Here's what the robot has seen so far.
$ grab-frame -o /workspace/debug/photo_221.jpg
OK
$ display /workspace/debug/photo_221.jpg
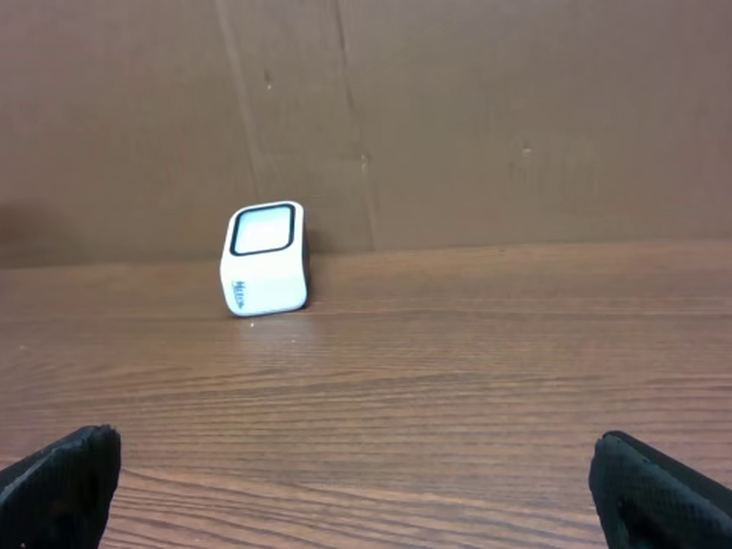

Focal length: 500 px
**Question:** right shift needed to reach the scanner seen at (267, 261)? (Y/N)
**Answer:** N.

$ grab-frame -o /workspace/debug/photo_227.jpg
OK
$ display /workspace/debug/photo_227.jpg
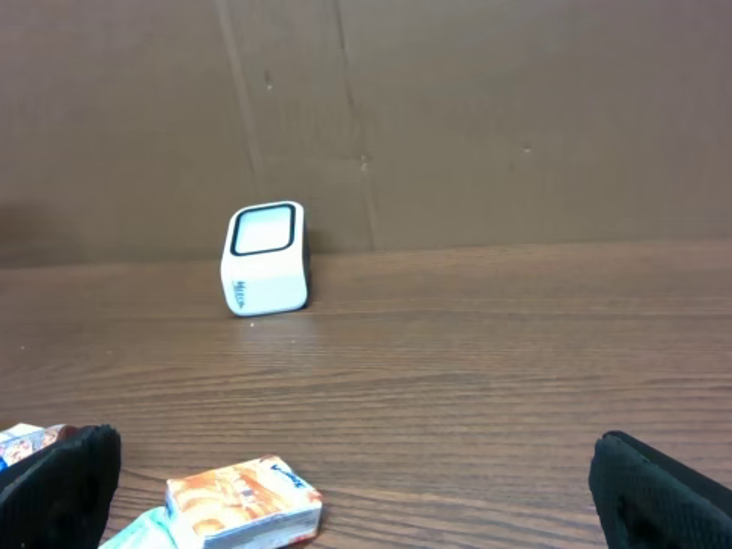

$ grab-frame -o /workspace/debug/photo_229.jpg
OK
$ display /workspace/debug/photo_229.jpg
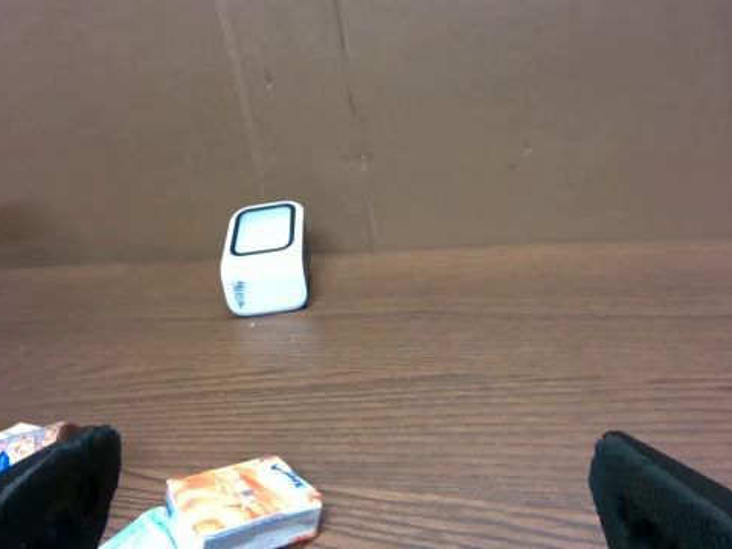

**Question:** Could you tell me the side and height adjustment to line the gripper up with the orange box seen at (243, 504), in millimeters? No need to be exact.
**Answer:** 62 left, 152 down

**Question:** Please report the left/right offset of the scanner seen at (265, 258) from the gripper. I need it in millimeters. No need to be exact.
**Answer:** 98 left

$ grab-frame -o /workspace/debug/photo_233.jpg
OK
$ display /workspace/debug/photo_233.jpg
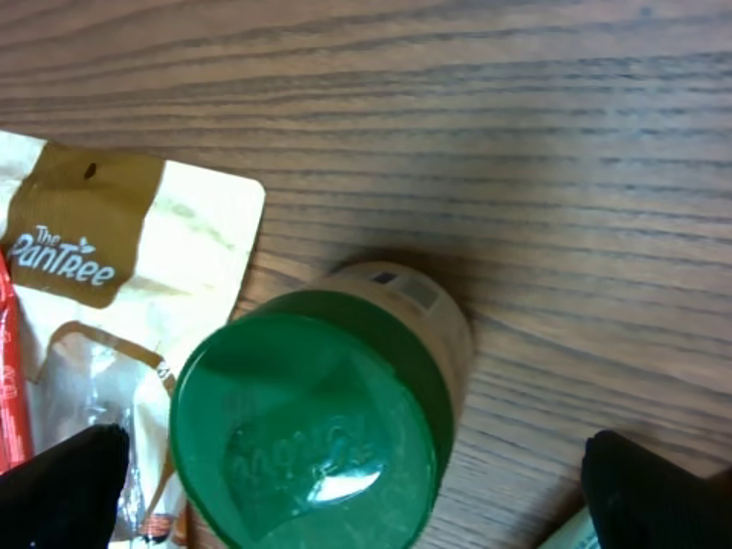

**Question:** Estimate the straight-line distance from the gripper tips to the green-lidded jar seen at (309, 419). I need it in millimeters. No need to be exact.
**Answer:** 13

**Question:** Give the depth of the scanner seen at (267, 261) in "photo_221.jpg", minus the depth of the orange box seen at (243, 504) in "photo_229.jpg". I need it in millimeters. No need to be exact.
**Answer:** 252

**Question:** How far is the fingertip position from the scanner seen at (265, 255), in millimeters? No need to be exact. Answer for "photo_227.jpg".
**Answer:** 441

